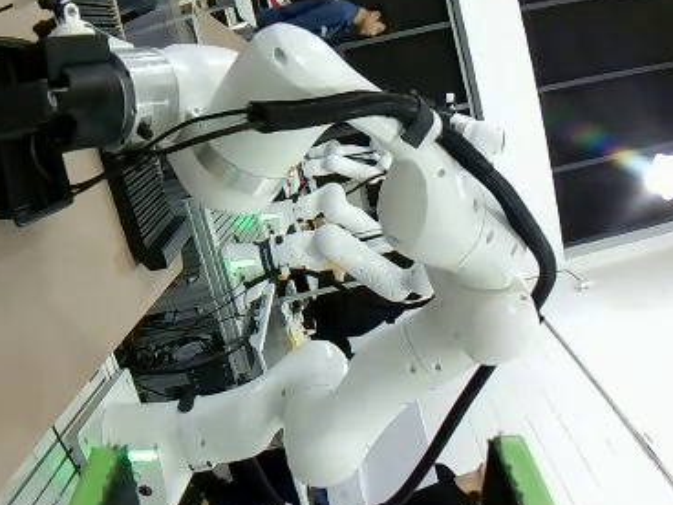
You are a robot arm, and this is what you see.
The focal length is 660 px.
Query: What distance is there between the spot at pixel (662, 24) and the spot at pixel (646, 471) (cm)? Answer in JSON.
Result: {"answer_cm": 365.2}
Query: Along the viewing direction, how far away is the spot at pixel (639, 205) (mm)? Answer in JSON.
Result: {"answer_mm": 5157}
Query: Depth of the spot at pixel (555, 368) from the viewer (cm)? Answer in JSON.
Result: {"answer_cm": 400.5}
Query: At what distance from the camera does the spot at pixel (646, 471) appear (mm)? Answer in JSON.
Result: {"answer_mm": 2912}
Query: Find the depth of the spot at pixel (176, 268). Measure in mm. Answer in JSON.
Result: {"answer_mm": 1136}
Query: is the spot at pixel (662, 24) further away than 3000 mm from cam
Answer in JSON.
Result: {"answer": true}
